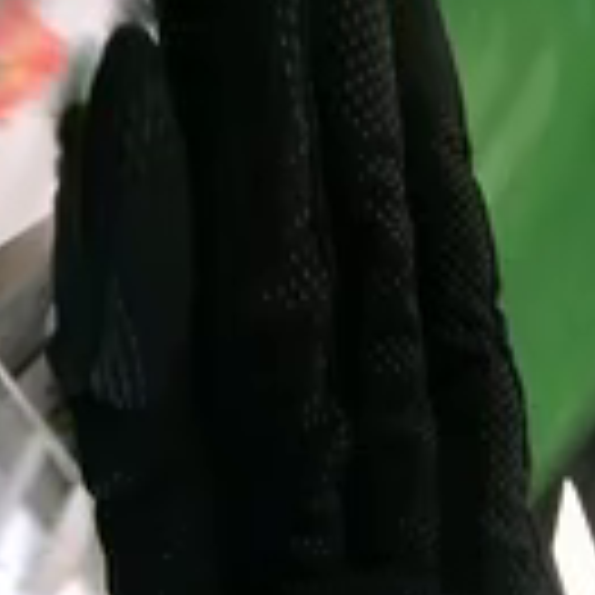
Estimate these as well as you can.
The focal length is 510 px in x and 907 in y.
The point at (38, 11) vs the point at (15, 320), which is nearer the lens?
The point at (38, 11) is closer.
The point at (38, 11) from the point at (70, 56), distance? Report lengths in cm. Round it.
Straight line: 5 cm.
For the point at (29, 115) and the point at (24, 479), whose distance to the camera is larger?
The point at (24, 479) sits farther back.
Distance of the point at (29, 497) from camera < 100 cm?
nope
